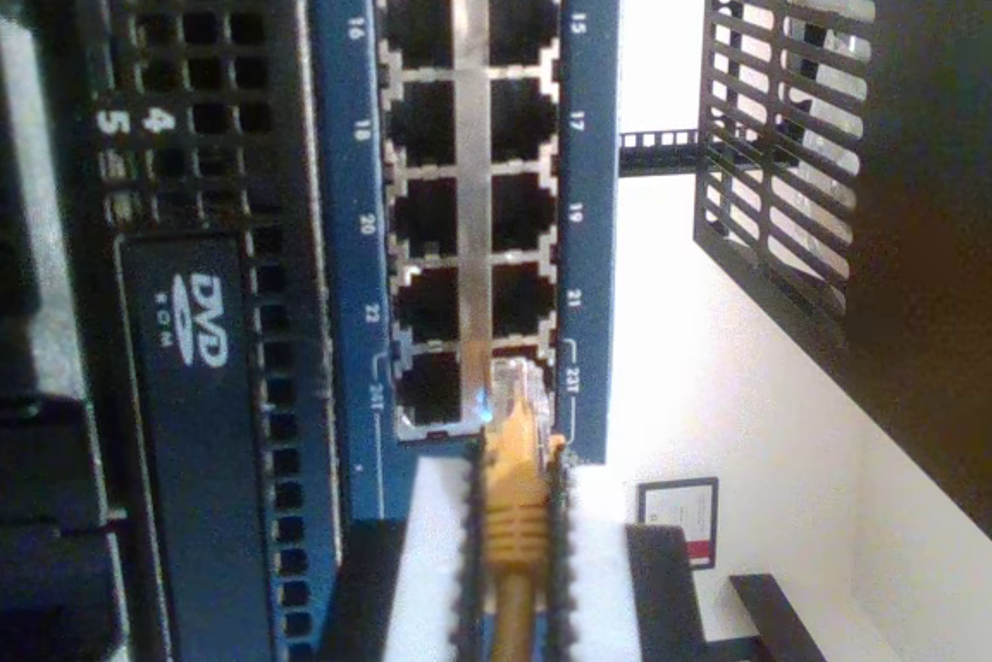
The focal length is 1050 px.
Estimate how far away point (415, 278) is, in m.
0.16
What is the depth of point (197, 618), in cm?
15.8
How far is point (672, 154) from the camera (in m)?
0.96
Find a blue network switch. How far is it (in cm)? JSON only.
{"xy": [593, 104], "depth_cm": 15.4}
